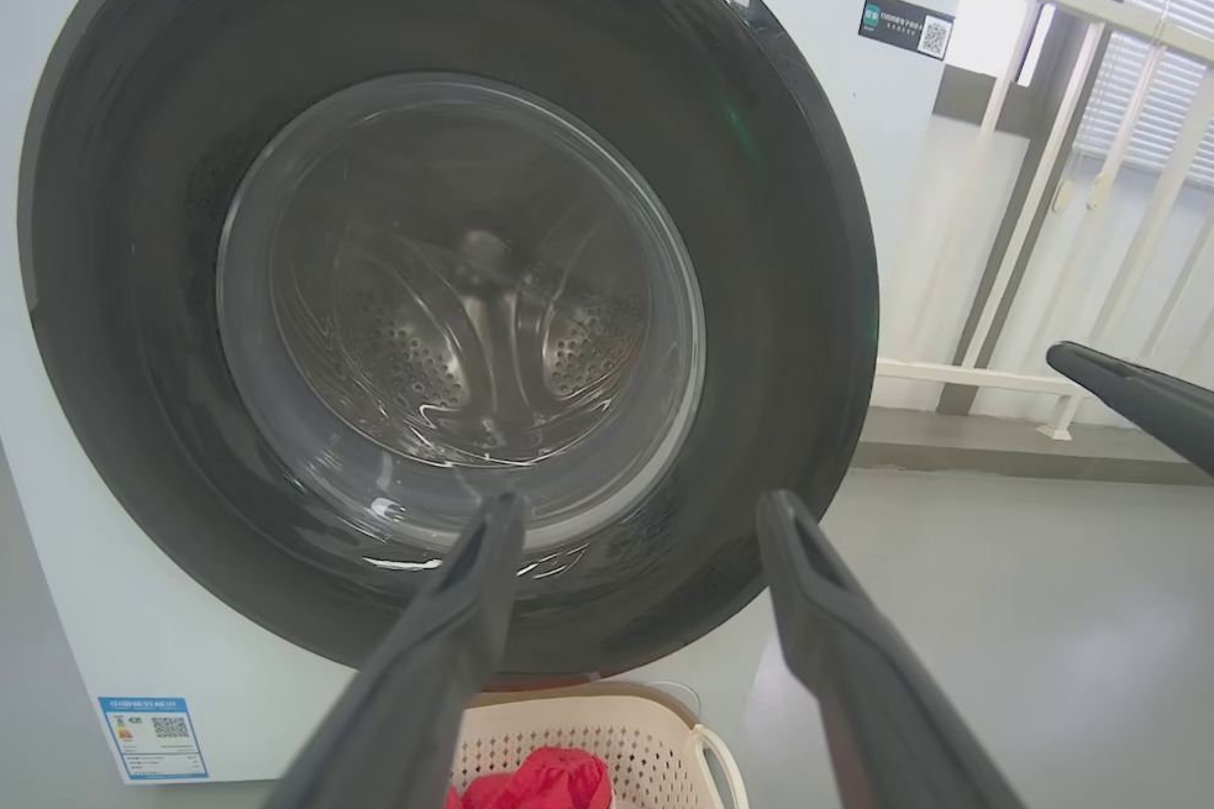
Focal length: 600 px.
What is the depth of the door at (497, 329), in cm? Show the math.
True size ≈ 47.0 cm
Opposite edges: (32, 329), (876, 329)
Apparent size = 876 - 32 = 844 px
Distance from the camera = focal length * true size / apparent size = 600 * 47.0 / 844 = 33.4 cm
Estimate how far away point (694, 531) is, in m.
0.428
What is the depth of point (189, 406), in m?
0.367
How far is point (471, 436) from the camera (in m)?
0.470
